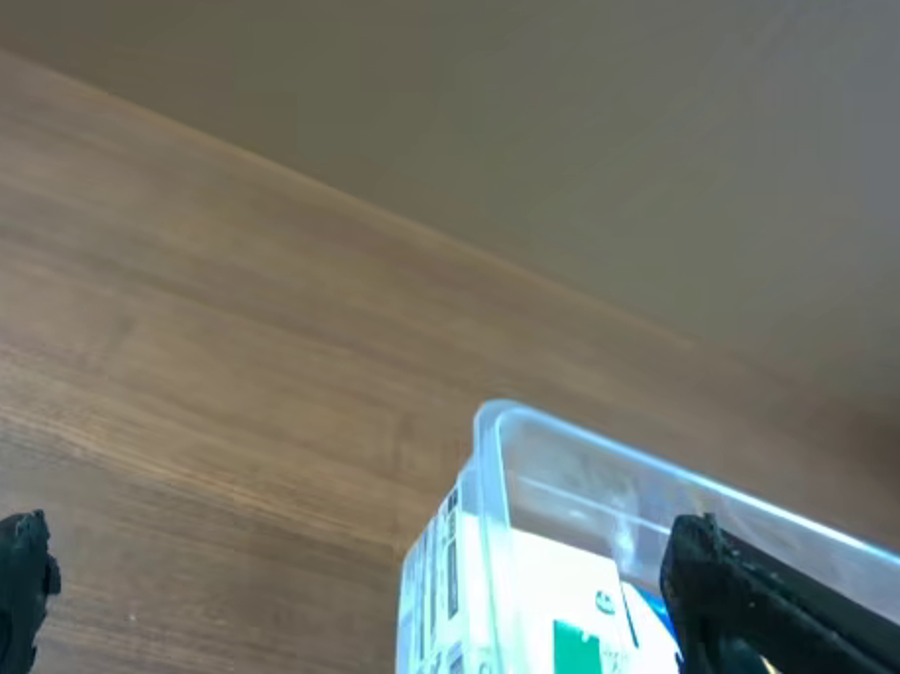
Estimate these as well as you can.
sideways offset of the container located at (559, 488) from fingertips - 89 mm right
the container located at (559, 488) forward offset from fingertips along the tool axis - 155 mm
